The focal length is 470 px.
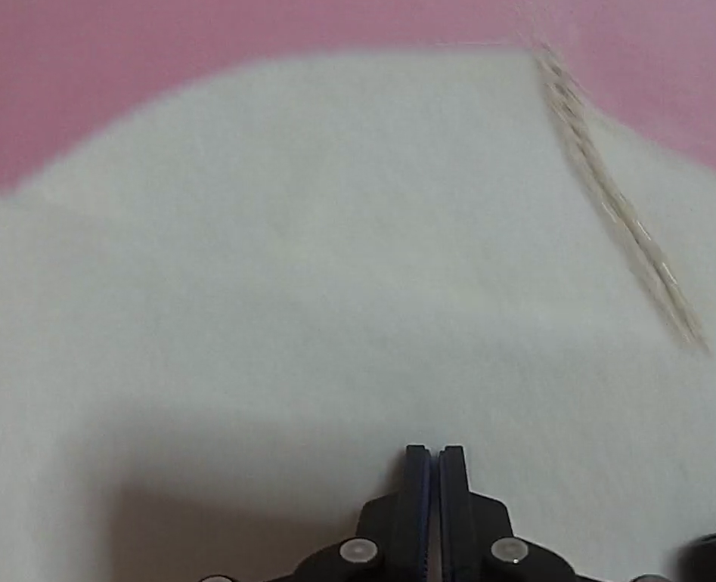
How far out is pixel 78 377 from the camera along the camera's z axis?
0.389ft

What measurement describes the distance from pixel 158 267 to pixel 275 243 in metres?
0.04

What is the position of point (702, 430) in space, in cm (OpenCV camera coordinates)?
(11.3, 4.5, 11.9)

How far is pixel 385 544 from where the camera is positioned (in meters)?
0.08

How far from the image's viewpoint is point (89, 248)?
13.4cm

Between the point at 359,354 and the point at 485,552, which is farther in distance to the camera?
the point at 359,354

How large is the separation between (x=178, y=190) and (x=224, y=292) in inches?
1.62

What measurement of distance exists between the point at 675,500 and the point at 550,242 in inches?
3.71

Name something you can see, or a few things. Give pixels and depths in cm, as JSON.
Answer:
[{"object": "white garment", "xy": [312, 277], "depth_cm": 13.3}]

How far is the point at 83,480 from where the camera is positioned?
4.24 inches

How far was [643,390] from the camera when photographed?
4.88 inches

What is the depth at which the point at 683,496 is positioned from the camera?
0.11m

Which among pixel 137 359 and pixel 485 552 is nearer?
pixel 485 552

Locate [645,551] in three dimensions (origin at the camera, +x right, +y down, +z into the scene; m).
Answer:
(0.084, 0.078, 0.104)

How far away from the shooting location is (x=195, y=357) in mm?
123

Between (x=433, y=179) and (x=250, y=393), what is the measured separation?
8.6 cm

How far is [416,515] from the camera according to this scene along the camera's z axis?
3.48 inches

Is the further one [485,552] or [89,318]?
[89,318]
